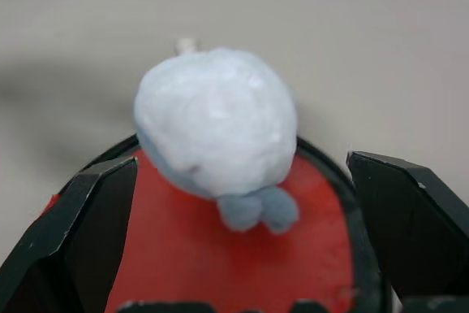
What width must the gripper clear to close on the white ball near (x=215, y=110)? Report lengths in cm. about 6.7 centimeters
